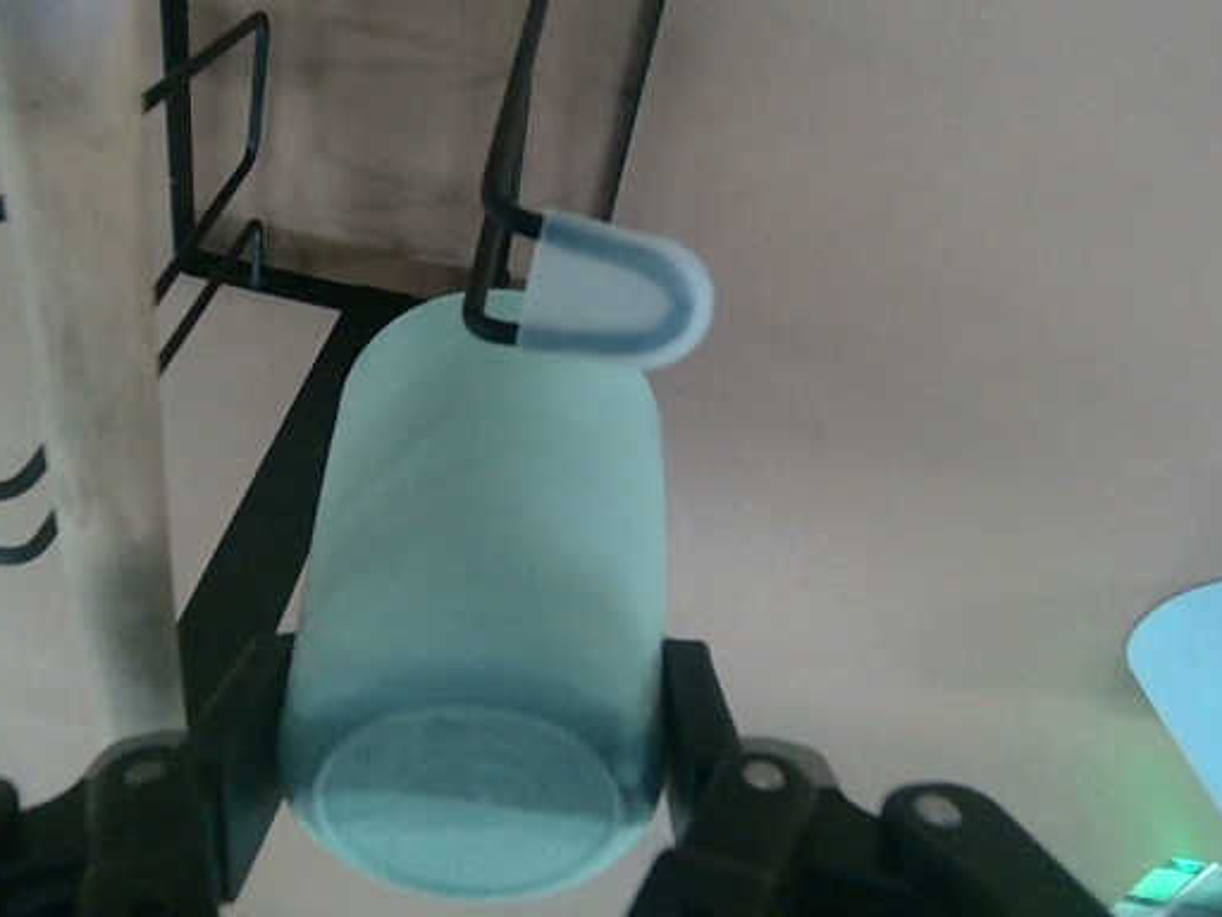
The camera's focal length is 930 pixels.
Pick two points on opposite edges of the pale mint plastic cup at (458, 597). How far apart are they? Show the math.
Real size ≈ 5.4 cm
Opposite edges: (309, 573), (662, 632)
Size in pixels = √((662 - 309)² + (632 - 573)²) = 358 px
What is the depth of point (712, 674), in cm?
14.1
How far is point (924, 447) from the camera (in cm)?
31.7
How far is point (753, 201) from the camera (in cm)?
27.1
